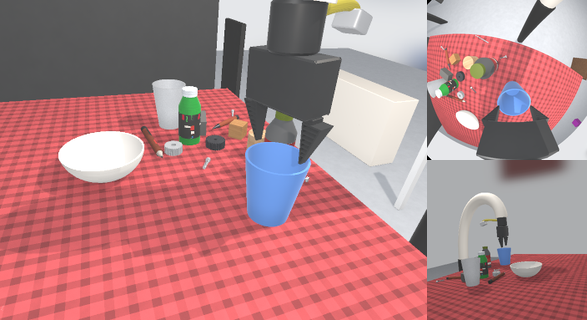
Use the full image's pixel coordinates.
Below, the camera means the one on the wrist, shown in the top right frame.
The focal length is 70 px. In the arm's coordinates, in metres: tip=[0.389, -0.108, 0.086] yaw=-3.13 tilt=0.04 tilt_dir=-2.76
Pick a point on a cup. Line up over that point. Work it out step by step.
Cup: pixel (513, 99)
Where the gripper would land: (512, 89)
Offset right in the picture ≈ 0.004 m
Offset up in the picture ≈ -0.029 m
Picture right, in the arm's axes = (cos(yaw), sin(yaw)) = (cos(-3.13), sin(-3.13)) = (-1.000, -0.012)
Picture up, in the arm's axes = (-sin(yaw), cos(yaw)) = (0.012, -1.000)
Move = offset right * picture right + offset up * picture up = 0.004 * (-1.000, -0.012) + (-0.029) * (0.012, -1.000) = (-0.004, 0.029) m
Goal = tip + move = (0.389, -0.108) + (-0.004, 0.029) = (0.385, -0.079) m
Length of the move = sqrt((-0.004)^2 + 0.029^2) = 0.029 m
Lined up already (within 0.02 m)? 0.029 >= 0.02, so no
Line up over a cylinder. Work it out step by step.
Cylinder: pixel (469, 61)
Where the gripper would land: (512, 89)
Offset right in the picture ≈ -0.138 m
Offset up in the picture ≈ 0.109 m
Picture right, in the arm's axes = (cos(yaw), sin(yaw)) = (cos(-3.13), sin(-3.13)) = (-1.000, -0.012)
Picture up, in the arm's axes = (-sin(yaw), cos(yaw)) = (0.012, -1.000)
Move = offset right * picture right + offset up * picture up = -0.138 * (-1.000, -0.012) + 0.109 * (0.012, -1.000) = (0.139, -0.107) m
Goal = tip + move = (0.389, -0.108) + (0.139, -0.107) = (0.528, -0.215) m
Length of the move = sqrt(0.139^2 + (-0.107)^2) = 0.175 m
Lined up already (within 0.02 m)? 0.175 >= 0.02, so no
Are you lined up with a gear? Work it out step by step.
Gear: pixel (460, 76)
Where the gripper would land: (512, 89)
Offset right in the picture ≈ -0.207 m
Offset up in the picture ≈ 0.055 m
Picture right, in the arm's axes = (cos(yaw), sin(yaw)) = (cos(-3.13), sin(-3.13)) = (-1.000, -0.012)
Picture up, in the arm's axes = (-sin(yaw), cos(yaw)) = (0.012, -1.000)
Move = offset right * picture right + offset up * picture up = -0.207 * (-1.000, -0.012) + 0.055 * (0.012, -1.000) = (0.208, -0.053) m
Goal = tip + move = (0.389, -0.108) + (0.208, -0.053) = (0.597, -0.161) m
Length of the move = sqrt(0.208^2 + (-0.053)^2) = 0.215 m
Lined up (within 0.02 m)? 0.215 >= 0.02, so no
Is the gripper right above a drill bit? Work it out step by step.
Drill bit: pixel (482, 39)
Where the gripper would land: (512, 89)
Offset right in the picture ≈ -0.110 m
Offset up in the picture ≈ 0.187 m
Picture right, in the arm's axes = (cos(yaw), sin(yaw)) = (cos(-3.13), sin(-3.13)) = (-1.000, -0.012)
Picture up, in the arm's axes = (-sin(yaw), cos(yaw)) = (0.012, -1.000)
Move = offset right * picture right + offset up * picture up = -0.110 * (-1.000, -0.012) + 0.187 * (0.012, -1.000) = (0.112, -0.186) m
Goal = tip + move = (0.389, -0.108) + (0.112, -0.186) = (0.501, -0.294) m
Length of the move = sqrt(0.112^2 + (-0.186)^2) = 0.217 m
Lined up (within 0.02 m)? 0.217 >= 0.02, so no
